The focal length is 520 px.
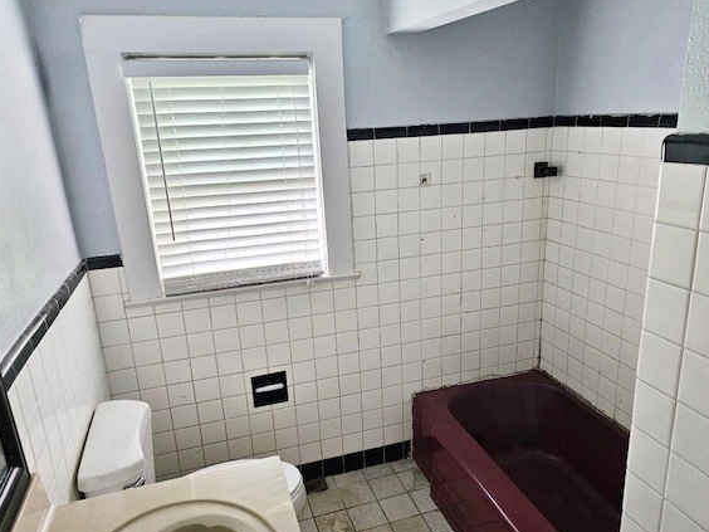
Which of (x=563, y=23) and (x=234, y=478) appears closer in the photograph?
(x=234, y=478)

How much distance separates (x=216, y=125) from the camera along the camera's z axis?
6.78 feet

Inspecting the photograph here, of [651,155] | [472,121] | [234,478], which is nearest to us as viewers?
[234,478]

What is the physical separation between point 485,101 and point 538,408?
157 centimetres

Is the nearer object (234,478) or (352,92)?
(234,478)

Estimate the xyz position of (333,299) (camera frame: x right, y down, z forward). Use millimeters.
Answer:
(-96, 158, 2400)

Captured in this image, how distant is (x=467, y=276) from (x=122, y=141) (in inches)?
64.5

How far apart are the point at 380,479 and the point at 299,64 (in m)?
1.99

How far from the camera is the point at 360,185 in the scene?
2302 millimetres

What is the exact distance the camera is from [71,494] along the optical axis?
1473 millimetres

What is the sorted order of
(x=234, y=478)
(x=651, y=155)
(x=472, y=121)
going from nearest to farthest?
(x=234, y=478)
(x=651, y=155)
(x=472, y=121)

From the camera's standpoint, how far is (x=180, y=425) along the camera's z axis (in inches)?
91.8

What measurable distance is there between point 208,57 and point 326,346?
133 centimetres

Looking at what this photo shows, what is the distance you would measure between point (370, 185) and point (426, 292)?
0.60 m

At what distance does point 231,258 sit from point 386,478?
1.36 m

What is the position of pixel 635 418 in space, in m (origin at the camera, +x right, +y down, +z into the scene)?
(0.56, 0.31, 1.03)

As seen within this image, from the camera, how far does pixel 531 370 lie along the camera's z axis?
283cm

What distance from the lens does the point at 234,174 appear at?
2137mm

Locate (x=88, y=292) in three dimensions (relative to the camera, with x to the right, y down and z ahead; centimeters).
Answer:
(-105, 11, 205)

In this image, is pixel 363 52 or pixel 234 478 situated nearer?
pixel 234 478

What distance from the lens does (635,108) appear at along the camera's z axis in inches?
81.3

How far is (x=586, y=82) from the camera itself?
2.30 meters

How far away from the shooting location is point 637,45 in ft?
6.68
